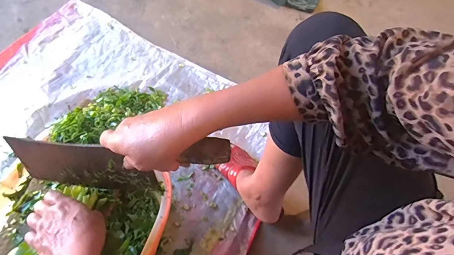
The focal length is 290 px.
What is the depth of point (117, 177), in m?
0.362
